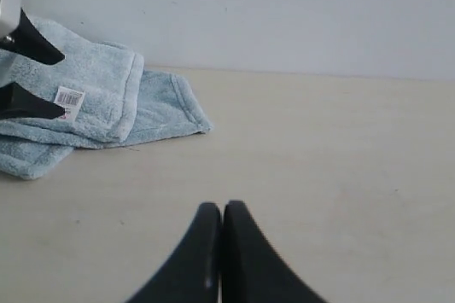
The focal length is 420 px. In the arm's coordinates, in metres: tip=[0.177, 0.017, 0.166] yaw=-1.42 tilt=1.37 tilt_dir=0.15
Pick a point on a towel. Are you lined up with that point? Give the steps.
Towel: at (100, 96)
Spot straight below the gripper: below the image
Offset right in the image ≈ -0.144 m
Offset up in the image ≈ 0.357 m
Image right, in the arm's axes = (cos(yaw), sin(yaw)) = (cos(-1.42), sin(-1.42)) = (0.150, -0.989)
Image up, in the arm's axes = (-sin(yaw), cos(yaw)) = (0.989, 0.150)
Move = offset right × image right + offset up × image up = -0.144 × (0.150, -0.989) + 0.357 × (0.989, 0.150) = (0.331, 0.196) m
Goal = tip + move = (0.177, 0.017) + (0.331, 0.196) = (0.508, 0.213) m
Distance to move = √(0.331² + 0.196²) = 0.385 m
Lined up (within 0.02 m)? 0.385 ≥ 0.02, so no
